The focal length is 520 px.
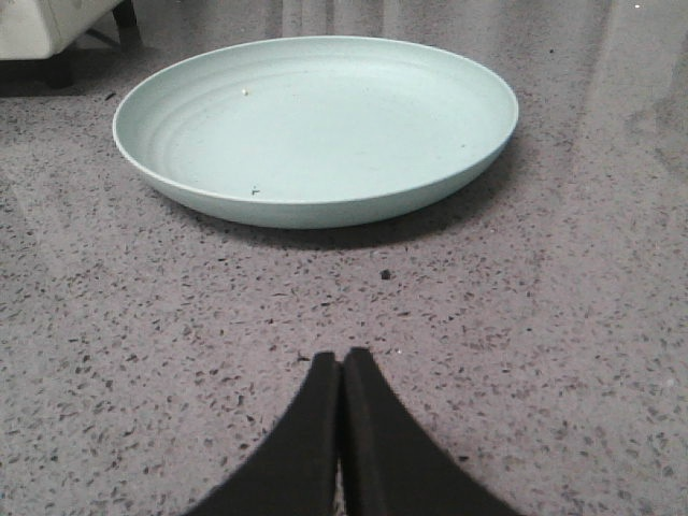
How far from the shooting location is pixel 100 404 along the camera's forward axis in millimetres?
159

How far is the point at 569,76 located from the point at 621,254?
0.630 feet

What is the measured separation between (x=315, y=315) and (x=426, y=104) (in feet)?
0.581

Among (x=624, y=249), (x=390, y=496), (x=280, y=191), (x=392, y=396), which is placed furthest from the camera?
(x=280, y=191)

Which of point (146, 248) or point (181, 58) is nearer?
point (146, 248)

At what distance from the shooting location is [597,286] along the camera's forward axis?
0.194m

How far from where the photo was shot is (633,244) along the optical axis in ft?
0.698

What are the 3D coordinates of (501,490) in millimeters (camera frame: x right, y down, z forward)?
(39, 62, 136)

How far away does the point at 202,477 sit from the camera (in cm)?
14.0

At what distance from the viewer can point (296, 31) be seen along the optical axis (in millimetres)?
456

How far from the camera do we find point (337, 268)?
0.676 ft

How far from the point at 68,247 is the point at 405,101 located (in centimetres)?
20.1

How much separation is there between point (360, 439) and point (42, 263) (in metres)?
0.183

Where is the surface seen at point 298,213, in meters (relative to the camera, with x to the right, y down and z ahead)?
(-0.019, -0.013, 0.198)

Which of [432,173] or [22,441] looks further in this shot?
[432,173]

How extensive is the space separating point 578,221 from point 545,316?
0.207 feet

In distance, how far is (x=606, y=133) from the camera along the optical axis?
288 mm

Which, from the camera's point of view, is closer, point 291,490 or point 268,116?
point 291,490

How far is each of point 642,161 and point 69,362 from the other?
0.874 ft

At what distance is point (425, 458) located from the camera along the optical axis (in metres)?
0.074

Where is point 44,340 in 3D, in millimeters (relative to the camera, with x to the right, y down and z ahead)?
(-103, 32, 180)

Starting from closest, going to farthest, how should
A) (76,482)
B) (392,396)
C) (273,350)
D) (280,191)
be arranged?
(392,396)
(76,482)
(273,350)
(280,191)

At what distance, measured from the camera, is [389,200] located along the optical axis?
0.200m
